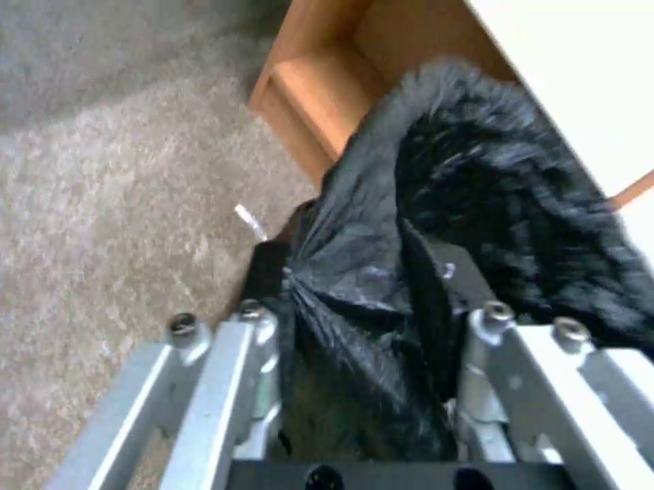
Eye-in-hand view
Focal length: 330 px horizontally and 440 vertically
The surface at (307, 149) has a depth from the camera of 50.2 centimetres.
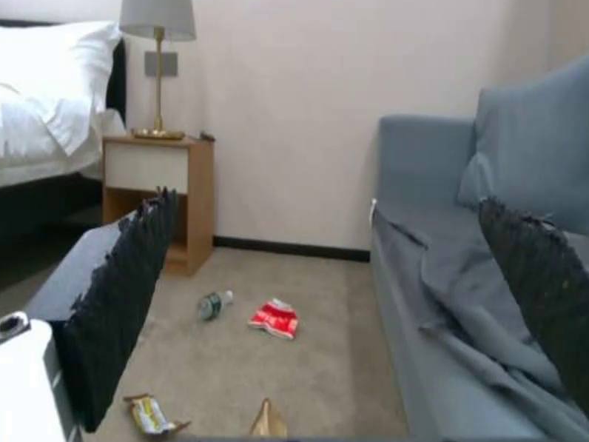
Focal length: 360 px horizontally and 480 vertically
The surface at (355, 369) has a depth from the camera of 109.7 centimetres.
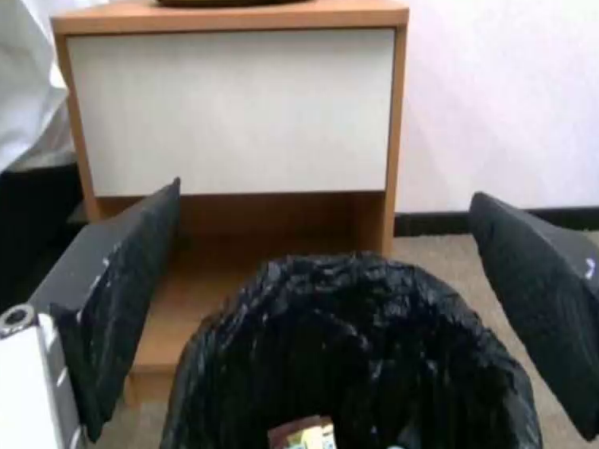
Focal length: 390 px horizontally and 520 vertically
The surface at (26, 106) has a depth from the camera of 35.1 centimetres.
